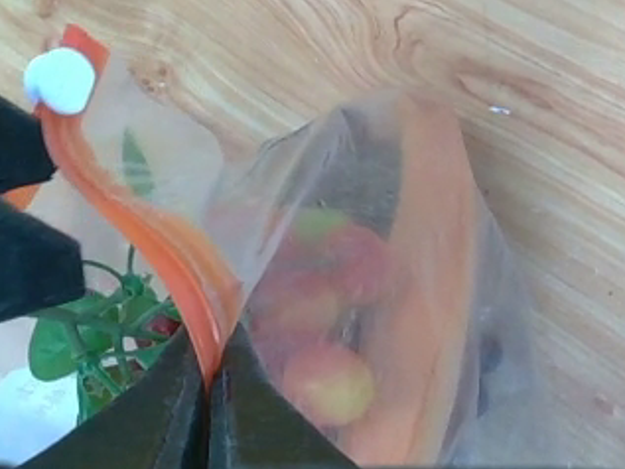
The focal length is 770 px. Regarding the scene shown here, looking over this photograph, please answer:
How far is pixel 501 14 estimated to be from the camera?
387 mm

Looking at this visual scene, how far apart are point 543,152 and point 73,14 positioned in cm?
27.2

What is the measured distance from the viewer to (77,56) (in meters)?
0.18

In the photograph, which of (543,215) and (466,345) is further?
(543,215)

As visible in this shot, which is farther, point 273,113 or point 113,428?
point 273,113

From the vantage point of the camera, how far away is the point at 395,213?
35.1 cm

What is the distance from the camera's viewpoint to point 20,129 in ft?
0.57

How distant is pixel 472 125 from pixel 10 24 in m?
0.28

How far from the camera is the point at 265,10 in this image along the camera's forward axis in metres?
0.41

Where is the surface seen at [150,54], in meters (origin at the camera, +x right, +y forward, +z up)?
(-0.090, 0.422, 0.101)

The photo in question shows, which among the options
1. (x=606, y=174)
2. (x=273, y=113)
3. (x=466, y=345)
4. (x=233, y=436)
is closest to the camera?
(x=233, y=436)

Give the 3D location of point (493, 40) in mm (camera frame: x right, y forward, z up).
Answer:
(88, 385, 95)

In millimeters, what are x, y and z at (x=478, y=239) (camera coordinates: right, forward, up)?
(74, 353, -2)

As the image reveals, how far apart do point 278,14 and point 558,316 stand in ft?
0.69

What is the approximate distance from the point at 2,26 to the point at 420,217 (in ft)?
0.92

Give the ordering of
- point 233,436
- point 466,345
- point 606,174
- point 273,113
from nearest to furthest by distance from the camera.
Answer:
point 233,436 < point 466,345 < point 606,174 < point 273,113

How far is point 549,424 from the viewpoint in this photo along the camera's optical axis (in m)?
0.34

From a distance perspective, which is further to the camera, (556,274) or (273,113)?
(273,113)

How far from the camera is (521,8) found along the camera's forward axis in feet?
1.26

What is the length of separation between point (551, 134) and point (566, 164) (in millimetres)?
16

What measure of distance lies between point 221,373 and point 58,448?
33 mm

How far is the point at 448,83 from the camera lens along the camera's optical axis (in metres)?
0.39

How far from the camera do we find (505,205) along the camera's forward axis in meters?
0.37
